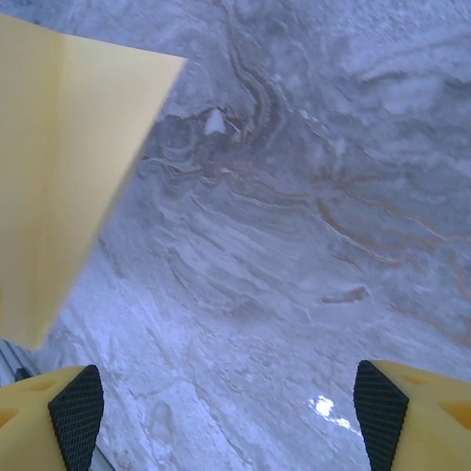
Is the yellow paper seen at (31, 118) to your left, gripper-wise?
yes
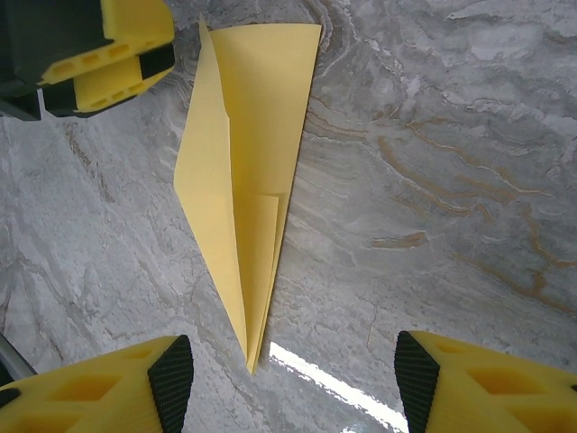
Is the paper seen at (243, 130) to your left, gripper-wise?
yes
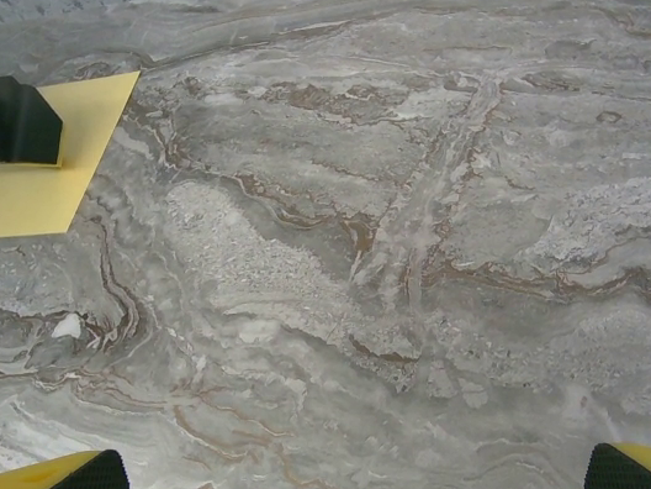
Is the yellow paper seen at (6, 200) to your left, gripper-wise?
yes
